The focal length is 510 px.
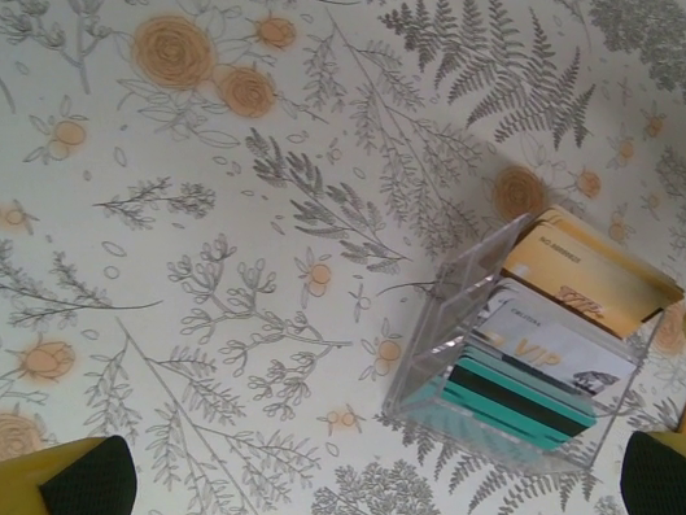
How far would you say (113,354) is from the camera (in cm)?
24.2

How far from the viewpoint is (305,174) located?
27.8cm

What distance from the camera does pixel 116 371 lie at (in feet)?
0.79

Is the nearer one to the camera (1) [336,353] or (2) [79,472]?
(2) [79,472]

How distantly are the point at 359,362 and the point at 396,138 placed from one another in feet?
0.43

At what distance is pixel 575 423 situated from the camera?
0.26m

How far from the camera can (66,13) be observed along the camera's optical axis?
253 millimetres

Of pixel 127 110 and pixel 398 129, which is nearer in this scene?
pixel 127 110

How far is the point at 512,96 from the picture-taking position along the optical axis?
0.32 metres

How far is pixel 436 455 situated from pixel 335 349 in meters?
0.09

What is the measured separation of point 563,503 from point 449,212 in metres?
0.20

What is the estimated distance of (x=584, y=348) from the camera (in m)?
0.25

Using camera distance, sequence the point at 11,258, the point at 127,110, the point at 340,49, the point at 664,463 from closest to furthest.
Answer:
1. the point at 664,463
2. the point at 11,258
3. the point at 127,110
4. the point at 340,49

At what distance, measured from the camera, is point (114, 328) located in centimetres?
24.4

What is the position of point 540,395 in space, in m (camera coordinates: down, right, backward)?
(0.069, 0.099, -0.247)

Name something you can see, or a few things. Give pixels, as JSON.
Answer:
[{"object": "clear plastic box", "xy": [448, 324]}]

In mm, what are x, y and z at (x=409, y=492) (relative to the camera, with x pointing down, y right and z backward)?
(131, 37, -276)

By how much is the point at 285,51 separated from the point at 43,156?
0.438 feet
